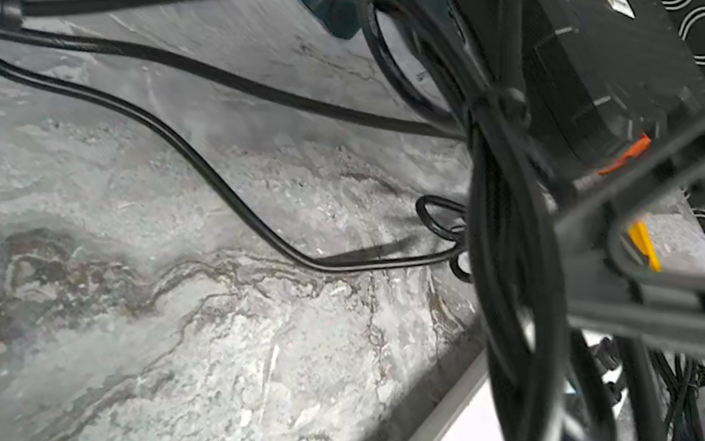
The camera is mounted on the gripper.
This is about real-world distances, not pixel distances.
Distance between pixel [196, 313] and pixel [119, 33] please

125 millimeters

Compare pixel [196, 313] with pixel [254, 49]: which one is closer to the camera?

pixel [196, 313]

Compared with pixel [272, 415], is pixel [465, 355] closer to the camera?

no

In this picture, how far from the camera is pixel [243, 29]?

319 millimeters

